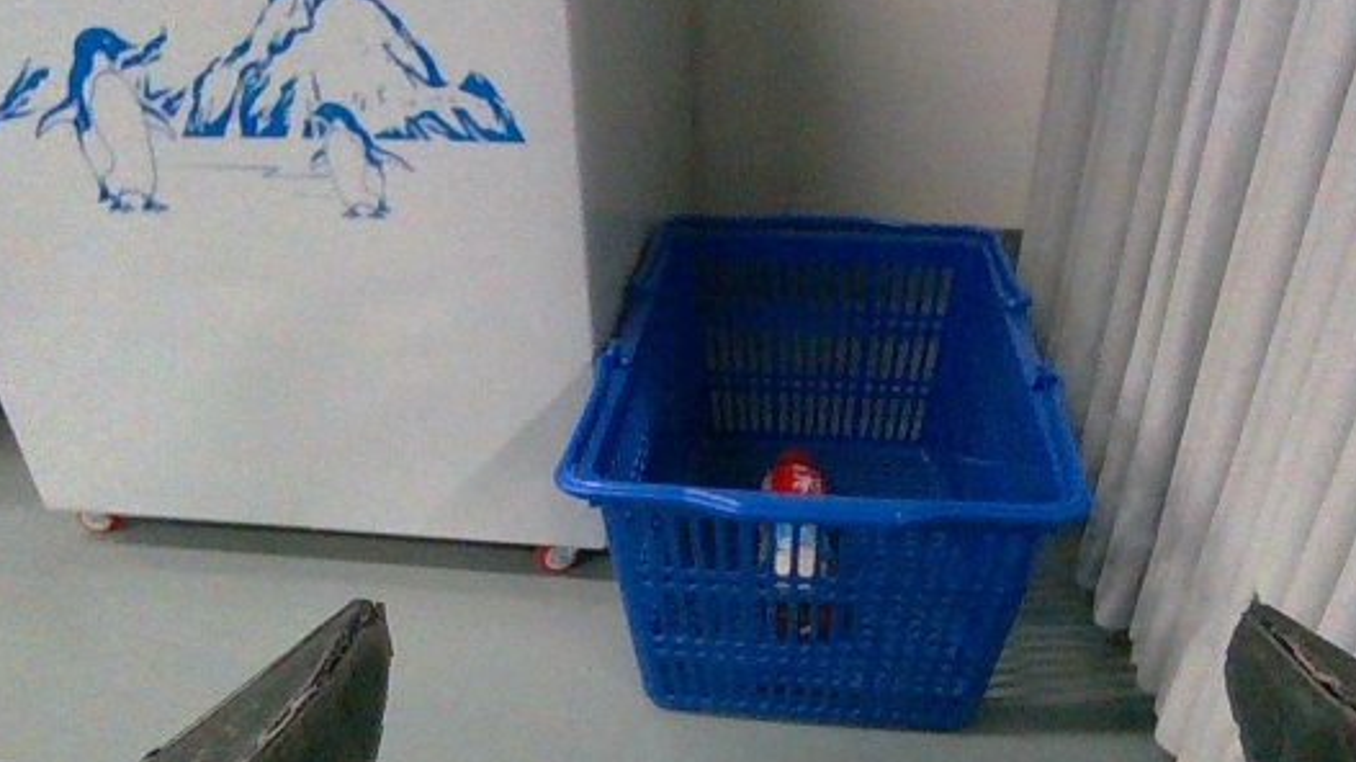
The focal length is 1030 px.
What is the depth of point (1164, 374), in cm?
73.1
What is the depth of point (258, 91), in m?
0.698
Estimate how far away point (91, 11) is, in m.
0.676
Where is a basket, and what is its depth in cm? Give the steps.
Location: (667, 505)
Endpoints: (565, 453), (1089, 489)
Apparent size = √((1089 − 565)² + (489 − 453)²) = 525 px
Actual size ≈ 33.9 cm
Depth = focal length × actual size ÷ apparent size = 1030 × 33.9 ÷ 525 = 66.5 cm
